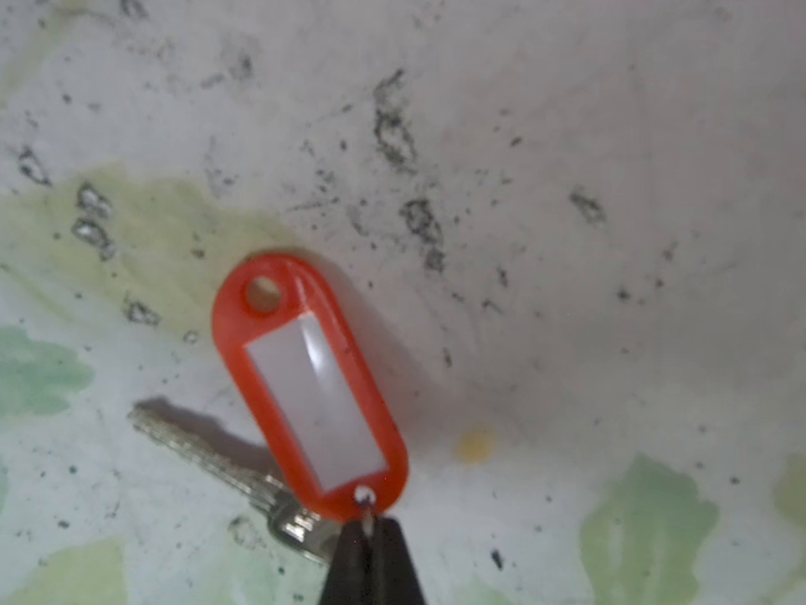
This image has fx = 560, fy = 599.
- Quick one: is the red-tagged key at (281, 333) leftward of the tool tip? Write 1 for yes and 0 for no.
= 1
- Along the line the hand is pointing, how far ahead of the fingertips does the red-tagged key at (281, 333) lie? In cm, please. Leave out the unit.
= 1.7
